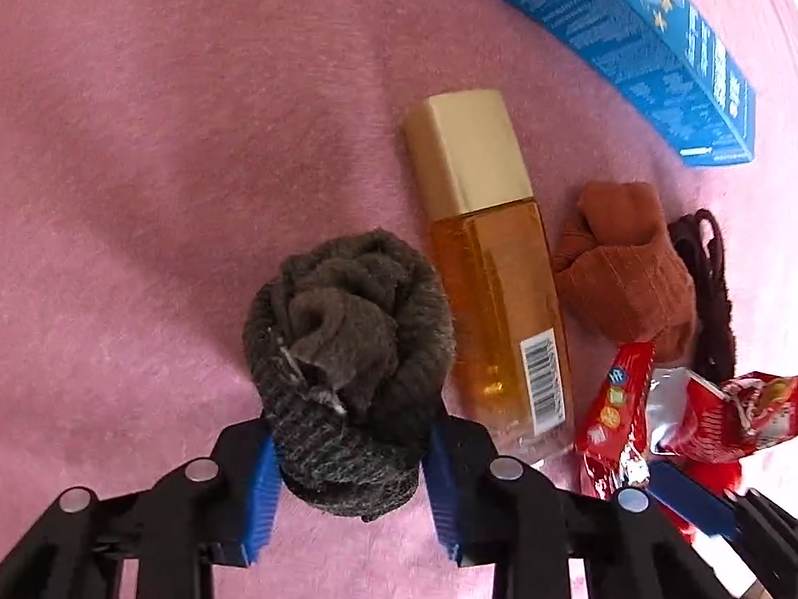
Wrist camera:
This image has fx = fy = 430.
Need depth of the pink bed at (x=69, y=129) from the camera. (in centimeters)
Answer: 10.0
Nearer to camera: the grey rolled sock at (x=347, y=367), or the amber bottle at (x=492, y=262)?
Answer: grey rolled sock
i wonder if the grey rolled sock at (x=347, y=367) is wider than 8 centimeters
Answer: no
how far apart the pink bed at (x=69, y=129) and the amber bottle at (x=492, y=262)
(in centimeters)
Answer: 12.6
